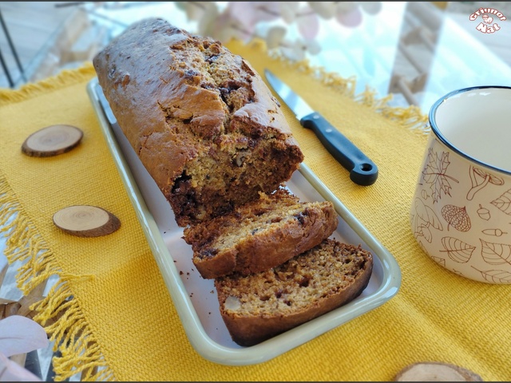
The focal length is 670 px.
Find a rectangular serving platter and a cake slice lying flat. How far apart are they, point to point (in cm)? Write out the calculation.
Rectangular serving platter: pixel (202, 290), depth ≈ 42.3 cm
Cake slice lying flat: pixel (293, 291), depth ≈ 40.2 cm
Gap in the image plane ≈ 5.7 cm
Depth gap = 42.3 − 40.2 = 2.1 cm
Distance = √(gap in the image plane² + depth gap²) = √(5.7² + 2.1²) = 6.1 cm
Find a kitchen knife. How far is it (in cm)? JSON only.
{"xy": [327, 135], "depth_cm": 55.4}
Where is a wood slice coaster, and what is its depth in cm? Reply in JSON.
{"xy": [436, 373], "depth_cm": 37.4}
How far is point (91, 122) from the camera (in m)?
0.61
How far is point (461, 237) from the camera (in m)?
0.41
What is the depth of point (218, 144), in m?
0.44
